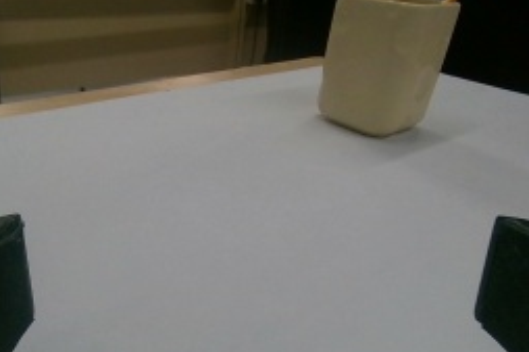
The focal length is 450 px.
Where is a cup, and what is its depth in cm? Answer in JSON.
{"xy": [392, 32], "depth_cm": 36.0}
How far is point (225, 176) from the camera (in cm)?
33.0
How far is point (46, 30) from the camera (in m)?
1.509
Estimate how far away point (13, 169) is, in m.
0.315
